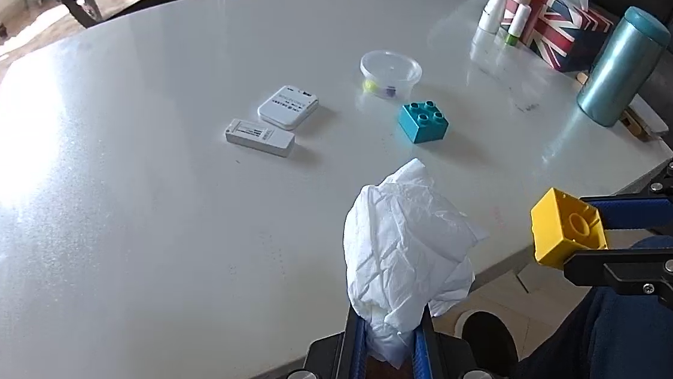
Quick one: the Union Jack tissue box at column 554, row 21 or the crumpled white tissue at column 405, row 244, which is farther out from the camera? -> The Union Jack tissue box
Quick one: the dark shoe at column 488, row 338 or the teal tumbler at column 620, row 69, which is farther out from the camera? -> The dark shoe
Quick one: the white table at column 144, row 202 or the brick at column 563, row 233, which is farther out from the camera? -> The white table
